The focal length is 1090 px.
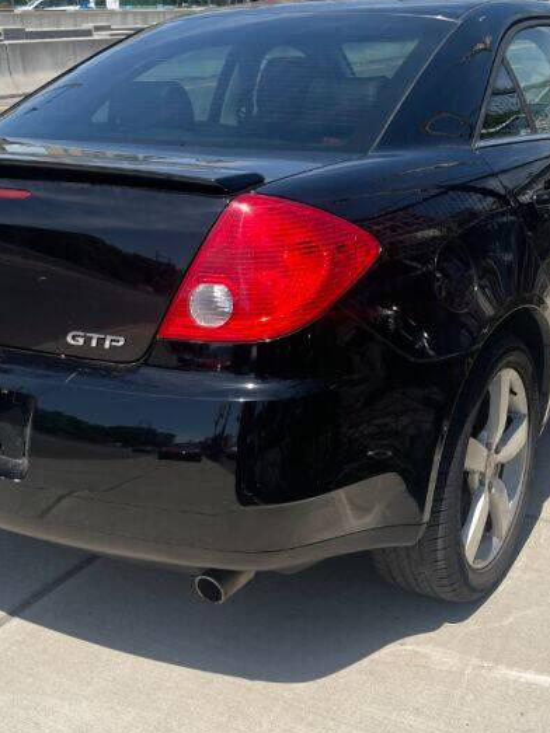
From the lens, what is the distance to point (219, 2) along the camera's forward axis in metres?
60.9

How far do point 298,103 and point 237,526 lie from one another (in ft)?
4.19

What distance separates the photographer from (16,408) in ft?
7.98

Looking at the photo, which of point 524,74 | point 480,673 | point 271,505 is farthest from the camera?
point 524,74

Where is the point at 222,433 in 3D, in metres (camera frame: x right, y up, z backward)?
(-0.11, -0.14, -2.22)

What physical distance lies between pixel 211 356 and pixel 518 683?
1163 millimetres

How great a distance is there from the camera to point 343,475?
93.1 inches

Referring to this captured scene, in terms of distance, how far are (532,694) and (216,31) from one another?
7.34ft

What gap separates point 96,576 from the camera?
322 centimetres

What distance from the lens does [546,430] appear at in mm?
4295

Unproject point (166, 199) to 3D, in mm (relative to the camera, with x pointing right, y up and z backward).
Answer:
(-231, 355, -2310)

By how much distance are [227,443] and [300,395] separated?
18cm

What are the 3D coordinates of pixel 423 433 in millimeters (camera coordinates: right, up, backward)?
(342, -154, -2535)

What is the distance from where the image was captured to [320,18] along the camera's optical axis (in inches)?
135

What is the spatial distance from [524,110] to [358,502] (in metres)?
1.52

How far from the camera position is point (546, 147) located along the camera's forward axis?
10.9 ft

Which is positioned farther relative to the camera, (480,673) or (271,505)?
(480,673)

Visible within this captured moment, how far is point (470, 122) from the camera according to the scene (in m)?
2.98

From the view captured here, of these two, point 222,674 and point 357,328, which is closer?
point 357,328

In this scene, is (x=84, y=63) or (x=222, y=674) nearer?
(x=222, y=674)

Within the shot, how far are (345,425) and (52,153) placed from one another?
994 millimetres

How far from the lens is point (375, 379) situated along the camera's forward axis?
7.80ft

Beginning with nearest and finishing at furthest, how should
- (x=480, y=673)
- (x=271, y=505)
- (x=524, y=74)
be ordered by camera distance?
(x=271, y=505), (x=480, y=673), (x=524, y=74)
